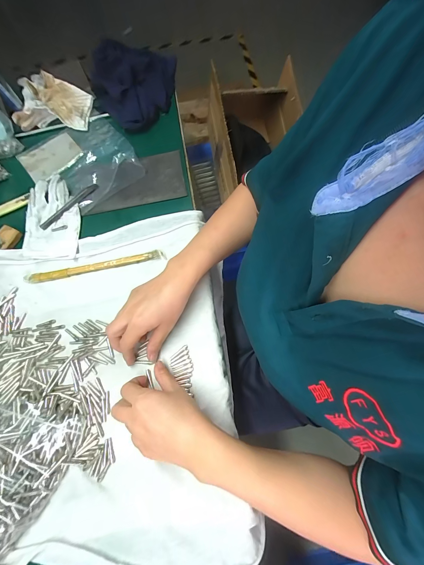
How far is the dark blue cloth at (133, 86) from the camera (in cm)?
47.5
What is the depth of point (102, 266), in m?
0.393
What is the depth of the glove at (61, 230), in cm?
42.7
